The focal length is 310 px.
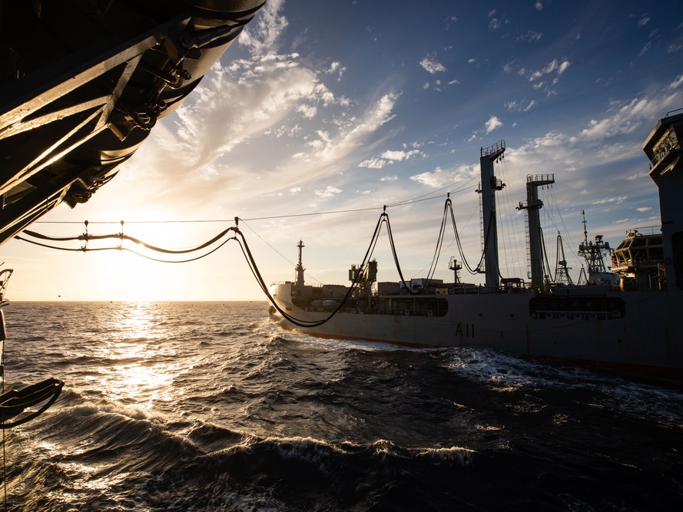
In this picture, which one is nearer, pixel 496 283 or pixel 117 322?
pixel 496 283

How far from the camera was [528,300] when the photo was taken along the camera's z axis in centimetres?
2179

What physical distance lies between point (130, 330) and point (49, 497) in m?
49.1

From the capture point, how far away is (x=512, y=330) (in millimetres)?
22288

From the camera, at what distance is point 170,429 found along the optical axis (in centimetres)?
1048

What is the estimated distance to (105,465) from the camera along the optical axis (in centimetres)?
852

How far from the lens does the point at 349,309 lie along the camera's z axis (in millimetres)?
34583

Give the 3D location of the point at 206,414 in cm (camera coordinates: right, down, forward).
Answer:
(-511, 604, 1183)

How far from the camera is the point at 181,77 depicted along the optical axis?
409 centimetres

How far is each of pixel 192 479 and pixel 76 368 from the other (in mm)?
18115

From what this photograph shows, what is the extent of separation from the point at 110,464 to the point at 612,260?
133 feet

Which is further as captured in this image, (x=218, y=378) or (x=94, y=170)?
(x=218, y=378)

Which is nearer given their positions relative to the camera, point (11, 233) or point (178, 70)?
point (178, 70)

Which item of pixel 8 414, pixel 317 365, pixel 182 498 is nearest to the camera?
pixel 8 414

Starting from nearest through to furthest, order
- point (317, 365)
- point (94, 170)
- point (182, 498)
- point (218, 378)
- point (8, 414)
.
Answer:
point (8, 414), point (94, 170), point (182, 498), point (218, 378), point (317, 365)

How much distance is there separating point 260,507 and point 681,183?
86.8 ft

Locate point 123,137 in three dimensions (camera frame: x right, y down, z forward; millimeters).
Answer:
(-3165, -1713, 4546)

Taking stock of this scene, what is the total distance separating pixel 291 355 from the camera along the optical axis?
960 inches

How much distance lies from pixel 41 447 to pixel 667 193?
3146 cm

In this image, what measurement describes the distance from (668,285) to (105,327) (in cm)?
6899

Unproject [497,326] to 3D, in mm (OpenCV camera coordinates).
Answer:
(11499, 5228, 22899)

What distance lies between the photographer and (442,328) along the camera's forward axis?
25407mm

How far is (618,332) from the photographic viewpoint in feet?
61.4
